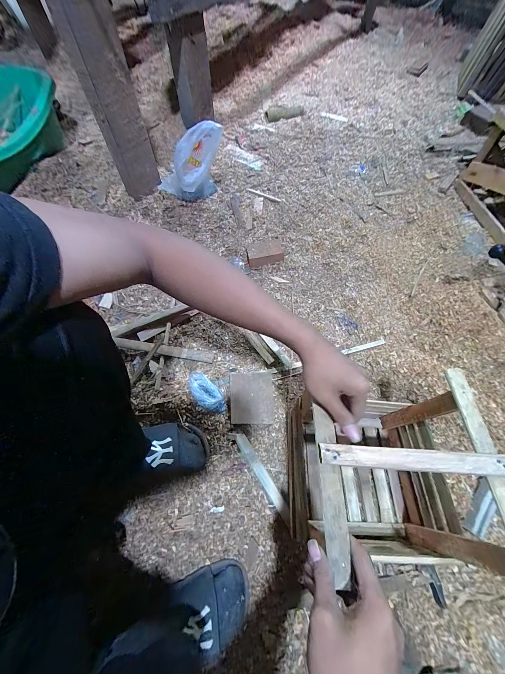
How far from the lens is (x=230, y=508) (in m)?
0.503

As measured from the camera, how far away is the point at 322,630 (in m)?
0.213

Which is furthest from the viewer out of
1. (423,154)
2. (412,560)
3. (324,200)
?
(423,154)

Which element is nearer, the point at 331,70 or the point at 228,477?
the point at 228,477

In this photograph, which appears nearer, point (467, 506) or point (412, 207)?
point (467, 506)

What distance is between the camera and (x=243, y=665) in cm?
41.2

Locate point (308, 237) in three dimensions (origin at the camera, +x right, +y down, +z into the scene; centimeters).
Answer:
(19.9, -35.1, 84.7)

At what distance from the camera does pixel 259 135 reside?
1066 millimetres

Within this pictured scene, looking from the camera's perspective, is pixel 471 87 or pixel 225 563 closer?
pixel 225 563

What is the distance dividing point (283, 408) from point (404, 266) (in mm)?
618

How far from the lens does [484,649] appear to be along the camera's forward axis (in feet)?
1.361

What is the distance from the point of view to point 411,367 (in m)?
0.586

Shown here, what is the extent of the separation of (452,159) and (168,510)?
5.240ft

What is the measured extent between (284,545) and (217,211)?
3.210 ft

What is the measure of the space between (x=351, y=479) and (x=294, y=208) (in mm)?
863

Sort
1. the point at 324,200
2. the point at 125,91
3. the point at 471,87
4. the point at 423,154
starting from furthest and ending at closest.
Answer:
the point at 471,87 > the point at 423,154 > the point at 324,200 > the point at 125,91

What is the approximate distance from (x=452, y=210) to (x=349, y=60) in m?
1.063

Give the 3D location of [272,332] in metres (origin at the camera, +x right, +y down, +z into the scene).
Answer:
(0.025, -0.006, 0.310)

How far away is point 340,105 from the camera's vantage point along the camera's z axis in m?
1.133

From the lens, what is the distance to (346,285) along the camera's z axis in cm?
74.6

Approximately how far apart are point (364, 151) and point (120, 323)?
3.957 ft

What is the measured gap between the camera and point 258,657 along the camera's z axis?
0.415 metres

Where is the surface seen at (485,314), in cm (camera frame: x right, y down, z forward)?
(60.7, -5.8, 62.5)
